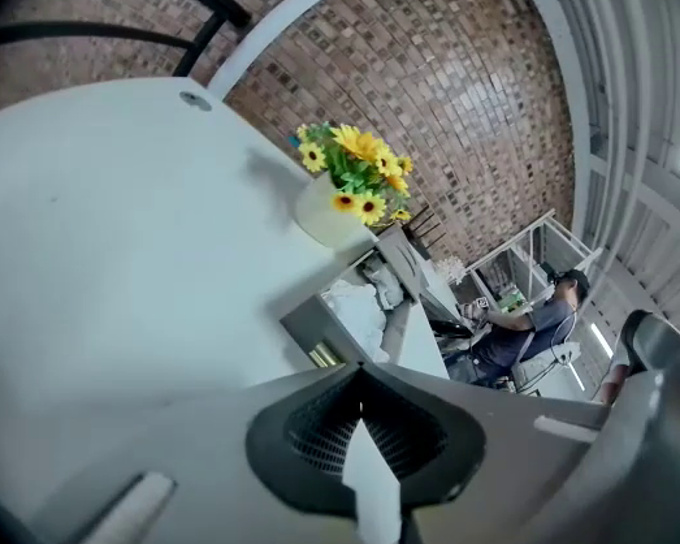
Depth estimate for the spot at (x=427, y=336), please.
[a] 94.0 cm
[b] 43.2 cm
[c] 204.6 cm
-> b
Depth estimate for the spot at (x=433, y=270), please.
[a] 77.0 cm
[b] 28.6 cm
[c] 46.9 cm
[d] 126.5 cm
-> d
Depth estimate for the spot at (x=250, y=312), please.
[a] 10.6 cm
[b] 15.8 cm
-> b
